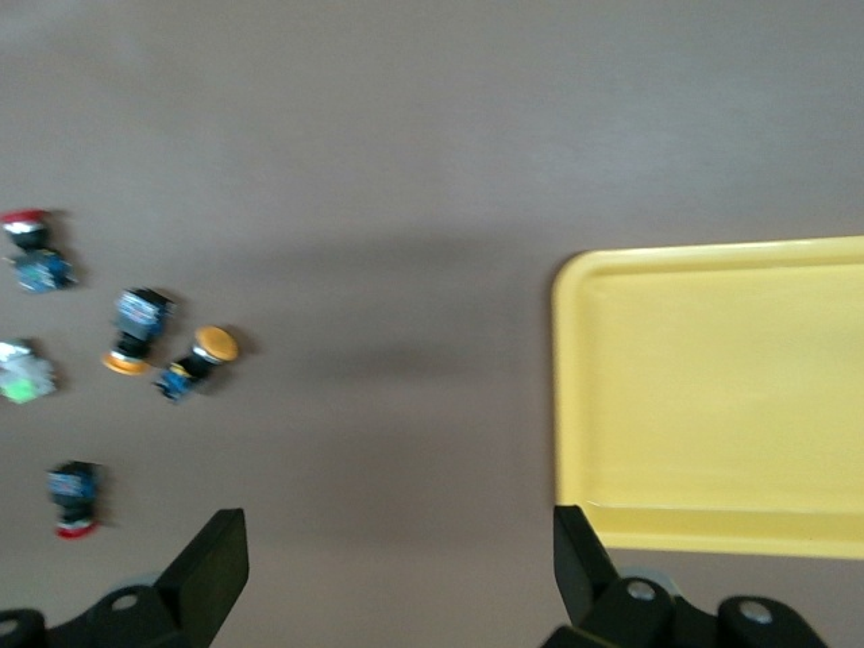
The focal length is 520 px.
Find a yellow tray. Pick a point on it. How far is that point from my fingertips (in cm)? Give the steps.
Where the fingertips would meet: at (400, 516), depth ≈ 16.4 cm
Yellow tray: at (709, 361), depth ≈ 43.9 cm
Ahead = object depth - fingertip depth = 43.9 - 16.4 = 27.5 cm
Right of the fingertips ≈ 24.3 cm
Down from the fingertips ≈ -3.0 cm
Distance = √(ahead² + right² + down²) = √(27.5² + 24.3² + (-3.0)²) = 36.8 cm
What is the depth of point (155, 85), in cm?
47.1
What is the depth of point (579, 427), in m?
0.46
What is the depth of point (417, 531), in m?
0.53
